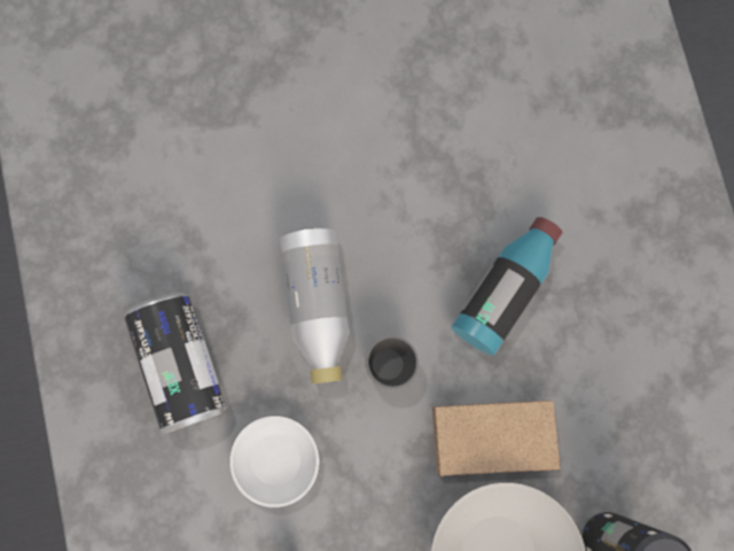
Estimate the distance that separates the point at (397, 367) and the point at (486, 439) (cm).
about 11.0 cm
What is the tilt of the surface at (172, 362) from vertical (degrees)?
about 86°
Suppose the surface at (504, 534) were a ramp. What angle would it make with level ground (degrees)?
about 0°
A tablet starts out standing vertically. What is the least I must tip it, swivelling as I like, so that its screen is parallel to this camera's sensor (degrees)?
about 81°
